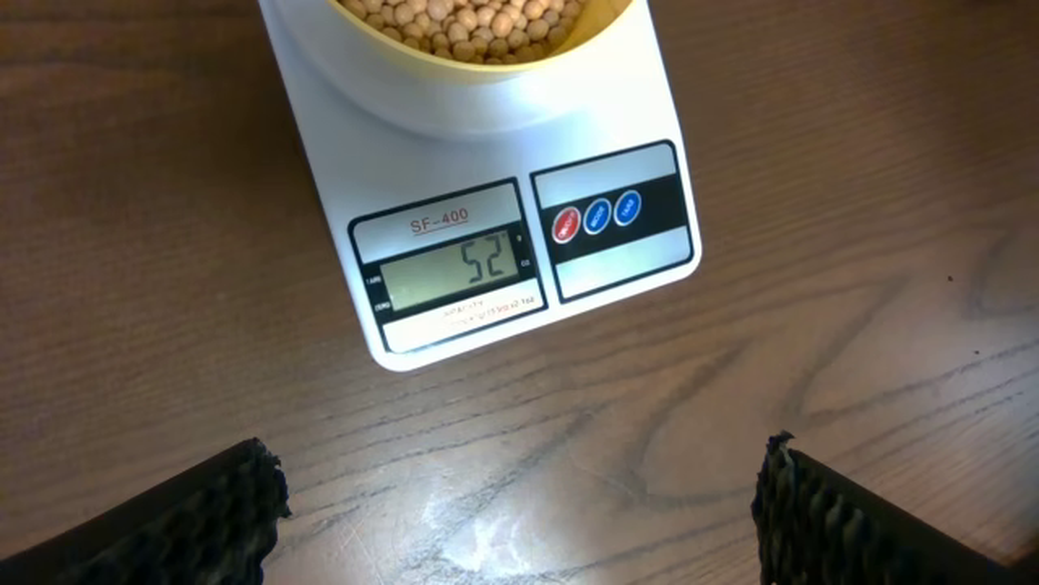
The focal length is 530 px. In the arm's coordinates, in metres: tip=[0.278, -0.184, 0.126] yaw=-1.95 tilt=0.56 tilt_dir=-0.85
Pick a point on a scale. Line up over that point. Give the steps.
Scale: at (507, 189)
Spot straight below the gripper: (434, 382)
Error right in the image: about 0.024 m
Error up in the image: about 0.080 m
Image right, in the arm's axes = (cos(yaw), sin(yaw)) = (cos(-1.95), sin(-1.95)) = (-0.370, -0.929)
Image up, in the arm's axes = (-sin(yaw), cos(yaw)) = (0.929, -0.370)
Move = error right * image right + error up * image up = 0.024 * (-0.370, -0.929) + 0.080 * (0.929, -0.370) = (0.065, -0.052) m
Target = tip + move = (0.278, -0.184) + (0.065, -0.052) = (0.343, -0.236) m
Length of the move = sqrt(0.065^2 + (-0.052)^2) = 0.083 m
Lined up already (within 0.02 m)? 0.083 >= 0.02, so no
